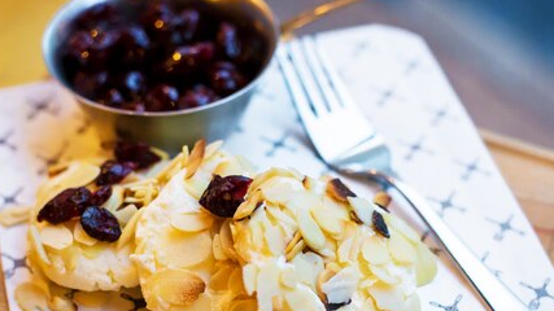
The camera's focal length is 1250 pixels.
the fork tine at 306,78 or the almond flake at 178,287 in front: The almond flake.
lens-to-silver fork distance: 488 mm.
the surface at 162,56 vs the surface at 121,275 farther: The surface at 162,56.
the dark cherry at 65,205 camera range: 439 mm.
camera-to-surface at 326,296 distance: 411 mm.
